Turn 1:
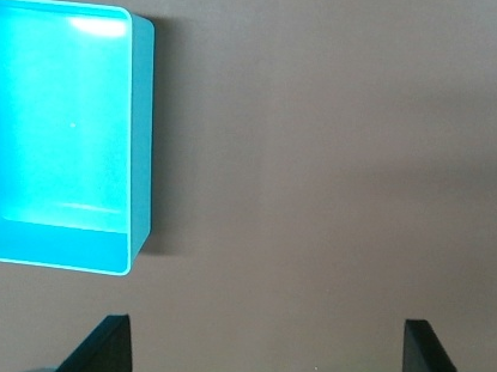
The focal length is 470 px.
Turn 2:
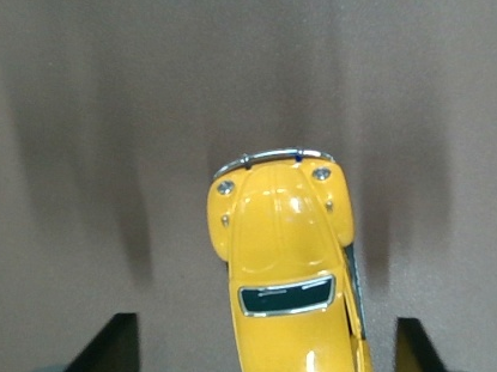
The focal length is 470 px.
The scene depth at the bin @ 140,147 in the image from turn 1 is 0.599 metres.
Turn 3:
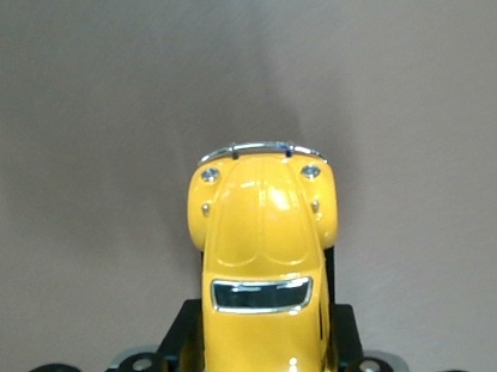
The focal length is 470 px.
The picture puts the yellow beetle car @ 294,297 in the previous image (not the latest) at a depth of 0.138 metres.
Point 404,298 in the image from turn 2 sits 0.169 metres from the camera.
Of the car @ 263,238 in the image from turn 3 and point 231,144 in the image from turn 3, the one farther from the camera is point 231,144 in the image from turn 3.
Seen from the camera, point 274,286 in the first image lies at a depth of 0.692 metres.
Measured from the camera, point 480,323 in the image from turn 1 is 0.665 metres away.
